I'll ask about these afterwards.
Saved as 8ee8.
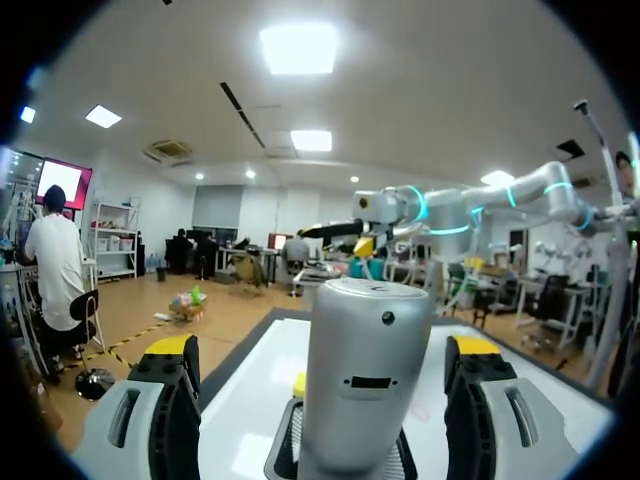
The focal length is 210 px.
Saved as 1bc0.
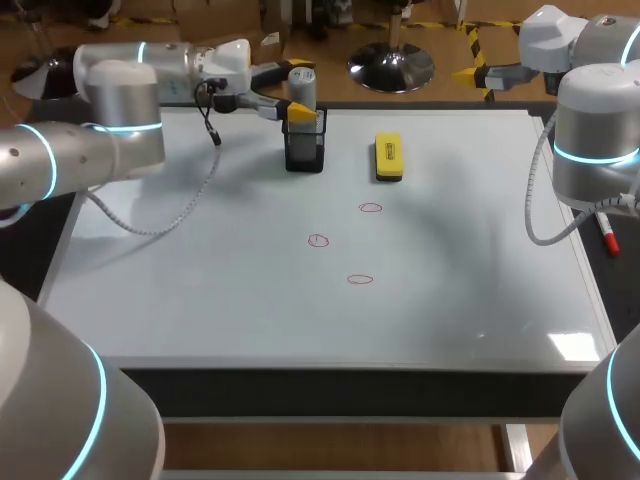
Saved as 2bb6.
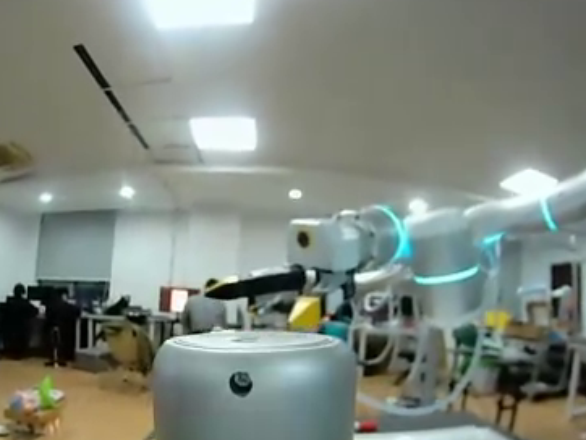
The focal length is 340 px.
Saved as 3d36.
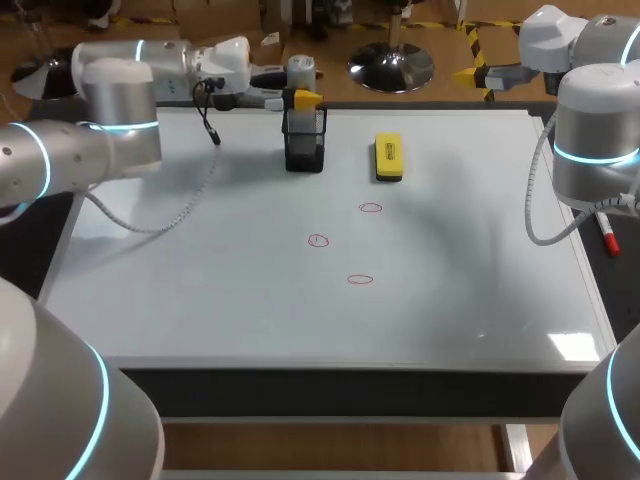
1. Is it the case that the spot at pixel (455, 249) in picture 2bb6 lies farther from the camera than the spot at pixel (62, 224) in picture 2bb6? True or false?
false
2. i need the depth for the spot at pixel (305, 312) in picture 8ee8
The camera is 2.2 ft from the spot at pixel (305, 312) in picture 8ee8.
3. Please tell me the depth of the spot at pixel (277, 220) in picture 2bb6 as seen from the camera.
The camera is 16.5 ft from the spot at pixel (277, 220) in picture 2bb6.
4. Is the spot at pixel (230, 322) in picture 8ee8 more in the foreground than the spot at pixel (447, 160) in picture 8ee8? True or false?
true
